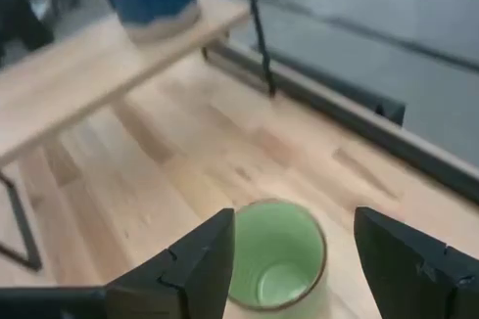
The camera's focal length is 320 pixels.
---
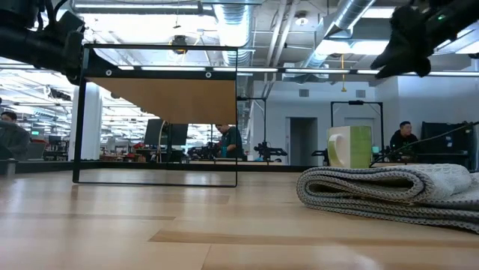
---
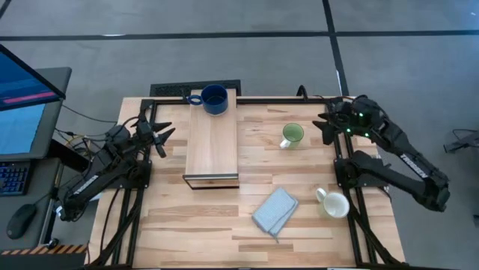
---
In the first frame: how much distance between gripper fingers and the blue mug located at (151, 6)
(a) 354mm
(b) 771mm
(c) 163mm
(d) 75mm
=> a
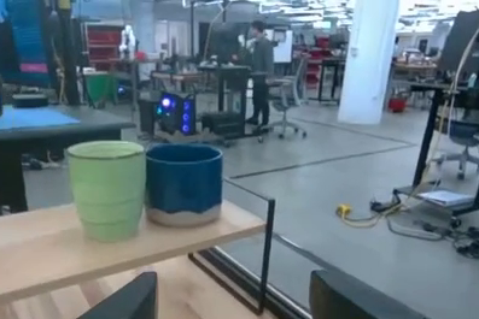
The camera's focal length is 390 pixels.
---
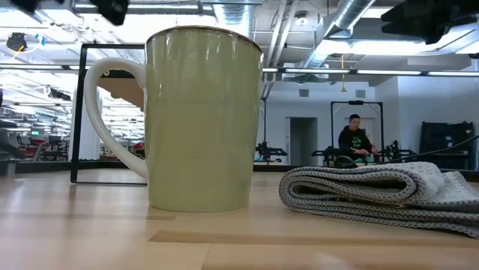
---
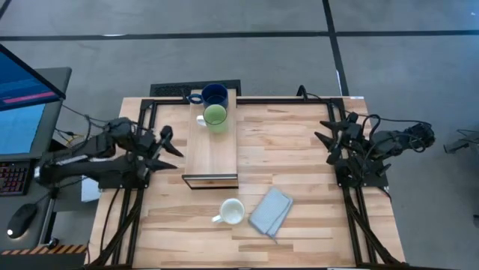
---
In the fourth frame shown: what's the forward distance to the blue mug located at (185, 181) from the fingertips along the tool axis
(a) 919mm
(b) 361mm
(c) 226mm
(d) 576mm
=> b
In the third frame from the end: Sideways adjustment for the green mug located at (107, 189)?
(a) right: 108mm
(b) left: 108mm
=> b
